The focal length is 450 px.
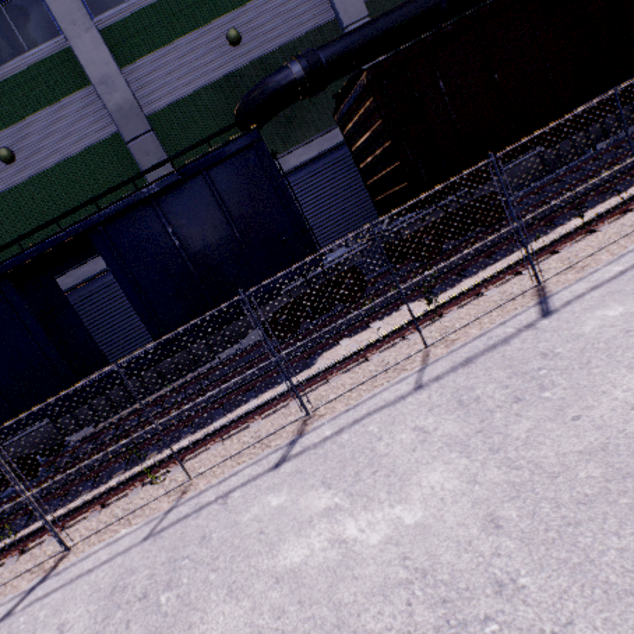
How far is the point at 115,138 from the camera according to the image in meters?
14.8

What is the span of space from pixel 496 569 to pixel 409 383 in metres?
3.20

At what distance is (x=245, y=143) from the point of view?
1059 centimetres

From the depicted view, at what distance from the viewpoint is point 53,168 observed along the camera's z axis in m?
14.4

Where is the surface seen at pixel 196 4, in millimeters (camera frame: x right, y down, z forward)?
(-3847, -9642, 15021)

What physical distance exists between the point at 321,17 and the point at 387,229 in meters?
8.74

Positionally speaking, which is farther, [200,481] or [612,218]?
[612,218]

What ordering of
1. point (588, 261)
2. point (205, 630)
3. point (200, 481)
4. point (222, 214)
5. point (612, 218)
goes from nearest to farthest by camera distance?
1. point (205, 630)
2. point (200, 481)
3. point (588, 261)
4. point (612, 218)
5. point (222, 214)

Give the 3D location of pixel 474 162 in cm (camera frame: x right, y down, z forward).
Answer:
(384, -373, 1182)

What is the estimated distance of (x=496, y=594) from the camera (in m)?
2.99

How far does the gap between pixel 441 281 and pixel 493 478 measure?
653 cm

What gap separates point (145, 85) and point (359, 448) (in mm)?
14324

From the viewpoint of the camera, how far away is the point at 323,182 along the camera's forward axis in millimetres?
16486

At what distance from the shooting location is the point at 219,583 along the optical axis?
4219 mm

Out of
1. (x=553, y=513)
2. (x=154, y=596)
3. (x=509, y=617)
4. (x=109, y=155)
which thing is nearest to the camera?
(x=509, y=617)

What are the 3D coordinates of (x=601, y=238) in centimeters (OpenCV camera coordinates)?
(468, -125, 788)

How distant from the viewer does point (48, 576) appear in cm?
580

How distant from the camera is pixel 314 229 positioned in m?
16.5

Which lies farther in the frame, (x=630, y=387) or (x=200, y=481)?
(x=200, y=481)

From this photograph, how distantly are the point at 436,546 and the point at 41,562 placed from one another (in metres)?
5.99

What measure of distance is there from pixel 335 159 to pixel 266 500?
13777mm

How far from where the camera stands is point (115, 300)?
15280mm

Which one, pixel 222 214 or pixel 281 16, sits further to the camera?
pixel 281 16
